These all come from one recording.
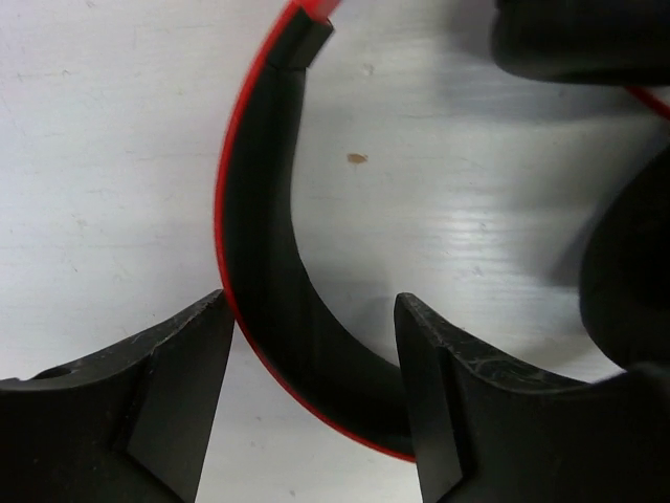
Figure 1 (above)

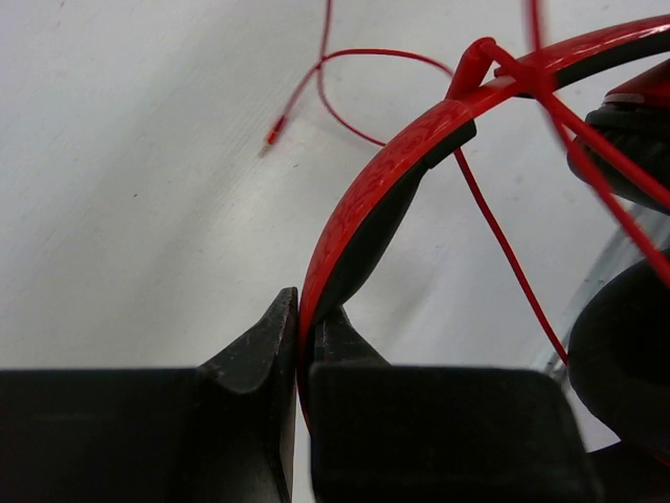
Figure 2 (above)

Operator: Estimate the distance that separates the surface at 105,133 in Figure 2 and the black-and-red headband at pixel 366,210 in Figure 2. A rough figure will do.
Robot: approx 29 centimetres
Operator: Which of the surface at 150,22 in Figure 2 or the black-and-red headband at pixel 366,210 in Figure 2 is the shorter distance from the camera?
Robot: The black-and-red headband at pixel 366,210 in Figure 2 is nearer the lens.
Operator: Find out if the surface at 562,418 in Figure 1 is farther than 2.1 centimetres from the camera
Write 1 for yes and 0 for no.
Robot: 1
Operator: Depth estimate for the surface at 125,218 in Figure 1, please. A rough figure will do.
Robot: Its depth is about 16 centimetres.
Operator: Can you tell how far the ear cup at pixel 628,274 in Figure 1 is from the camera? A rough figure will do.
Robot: Its depth is about 13 centimetres.
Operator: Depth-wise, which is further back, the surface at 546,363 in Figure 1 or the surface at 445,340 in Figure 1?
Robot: It would be the surface at 546,363 in Figure 1.
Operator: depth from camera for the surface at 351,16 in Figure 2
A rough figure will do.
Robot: About 34 centimetres.
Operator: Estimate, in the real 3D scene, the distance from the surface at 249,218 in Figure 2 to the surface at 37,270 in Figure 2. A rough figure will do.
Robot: About 16 centimetres.
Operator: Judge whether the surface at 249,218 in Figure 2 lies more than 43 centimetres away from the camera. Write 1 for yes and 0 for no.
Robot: 0
